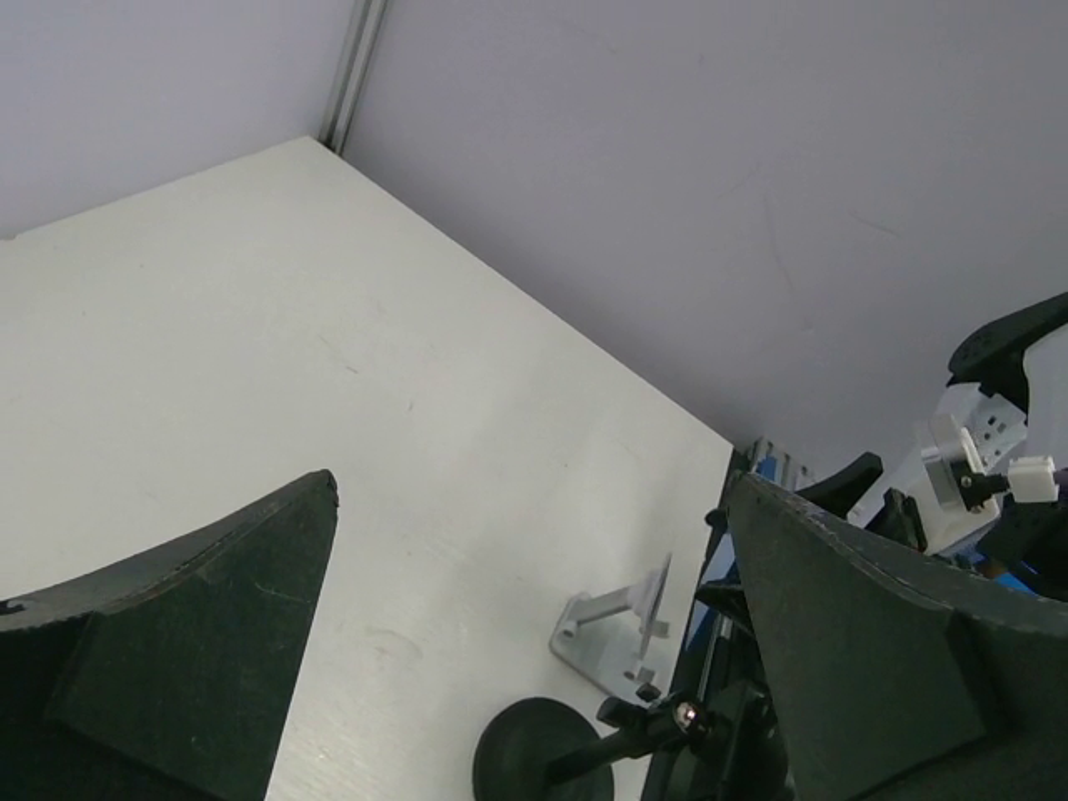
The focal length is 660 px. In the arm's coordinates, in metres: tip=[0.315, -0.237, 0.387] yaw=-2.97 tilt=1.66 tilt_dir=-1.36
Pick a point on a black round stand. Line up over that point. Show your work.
Black round stand: at (539, 730)
Spot straight below the gripper: below the image
Gap right in the image: about 0.187 m
Gap up in the image: about 0.081 m
Image right, in the arm's axes = (cos(yaw), sin(yaw)) = (cos(-2.97), sin(-2.97)) = (-0.985, -0.171)
Image up, in the arm's axes = (-sin(yaw), cos(yaw)) = (0.171, -0.985)
Move = gap right * image right + gap up * image up = 0.187 * (-0.985, -0.171) + 0.081 * (0.171, -0.985) = (-0.170, -0.112) m
Goal = tip + move = (0.315, -0.237) + (-0.170, -0.112) = (0.145, -0.349) m
Distance to move = sqrt((-0.170)^2 + (-0.112)^2) = 0.204 m
Already lined up (within 0.02 m)? 0.204 >= 0.02, so no
